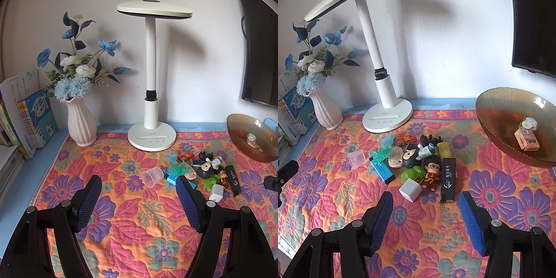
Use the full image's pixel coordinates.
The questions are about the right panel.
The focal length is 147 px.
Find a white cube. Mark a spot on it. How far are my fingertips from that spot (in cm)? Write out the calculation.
Where the fingertips would meet: at (426, 197), depth ≈ 12.9 cm
White cube: at (410, 189), depth ≈ 23.9 cm
Forward = object depth - fingertip depth = 23.9 - 12.9 = 11.0 cm
Right of the fingertips ≈ -2.5 cm
Down from the fingertips ≈ 1.8 cm
Straight-line distance = √(forward² + right² + down²) = √(11.0² + (-2.5)² + 1.8²) = 11.4 cm
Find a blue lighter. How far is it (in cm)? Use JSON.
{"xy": [381, 170], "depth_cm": 28.9}
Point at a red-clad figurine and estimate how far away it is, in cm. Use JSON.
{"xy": [432, 171], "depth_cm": 26.3}
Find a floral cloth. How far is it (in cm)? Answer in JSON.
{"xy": [495, 186], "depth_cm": 24.6}
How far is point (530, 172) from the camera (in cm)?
24.8
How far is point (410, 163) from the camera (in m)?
0.269
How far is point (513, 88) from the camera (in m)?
0.334
